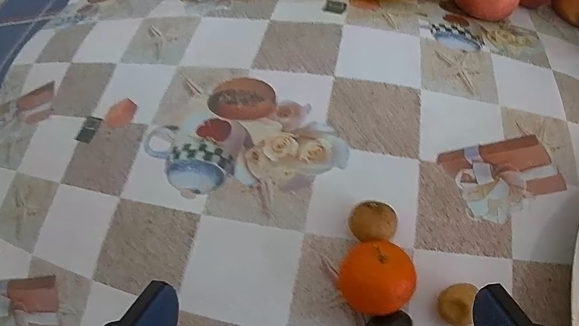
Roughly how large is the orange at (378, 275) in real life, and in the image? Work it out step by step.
Physical size ≈ 3.8 cm
Edges: (356, 310), (398, 246)
Size in the image = √((398 - 356)² + (310 - 246)²) = 77 px
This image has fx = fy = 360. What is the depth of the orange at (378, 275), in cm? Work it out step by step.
Depth = focal length × physical size / size in the image = 360 × 3.8 / 77 = 17.8 cm
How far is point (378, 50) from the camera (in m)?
0.277
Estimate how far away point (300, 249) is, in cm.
20.7
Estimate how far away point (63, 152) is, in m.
0.239
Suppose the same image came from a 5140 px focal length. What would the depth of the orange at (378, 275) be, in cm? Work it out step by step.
Depth = focal length × physical size / size in the image = 5140 × 3.8 / 77 = 253.7 cm
